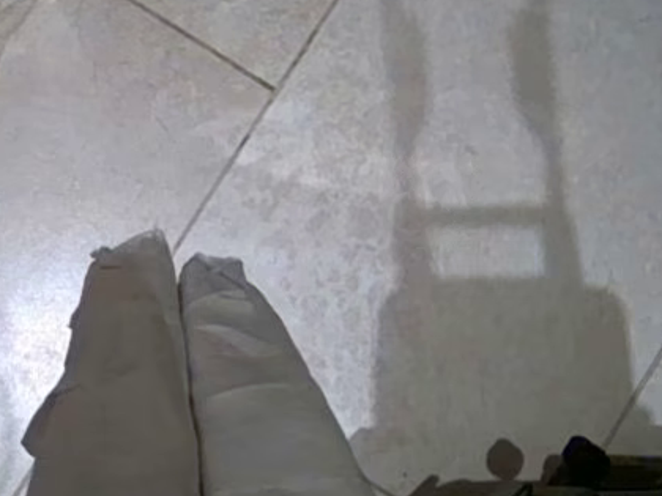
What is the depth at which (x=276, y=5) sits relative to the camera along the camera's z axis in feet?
2.601

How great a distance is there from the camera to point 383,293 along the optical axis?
0.780 m

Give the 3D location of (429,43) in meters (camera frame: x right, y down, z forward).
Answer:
(0.066, -0.152, 0.817)

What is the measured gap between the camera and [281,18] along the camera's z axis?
31.19 inches

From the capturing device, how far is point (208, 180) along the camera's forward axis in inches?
29.94

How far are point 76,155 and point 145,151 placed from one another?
0.051 m

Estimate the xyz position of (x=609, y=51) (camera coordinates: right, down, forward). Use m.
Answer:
(0.198, -0.146, 0.850)

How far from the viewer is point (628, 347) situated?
818 mm

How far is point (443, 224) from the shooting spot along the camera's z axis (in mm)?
799

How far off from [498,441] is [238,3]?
1.233 ft

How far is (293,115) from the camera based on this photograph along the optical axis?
0.783 m

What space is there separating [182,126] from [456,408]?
11.34 inches

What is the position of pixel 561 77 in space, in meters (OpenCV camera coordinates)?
(0.163, -0.125, 0.838)

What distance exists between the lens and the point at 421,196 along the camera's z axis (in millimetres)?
798

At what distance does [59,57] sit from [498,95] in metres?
0.330

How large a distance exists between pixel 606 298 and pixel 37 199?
0.426 metres

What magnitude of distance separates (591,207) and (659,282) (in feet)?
0.244

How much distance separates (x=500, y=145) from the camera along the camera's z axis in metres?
0.819
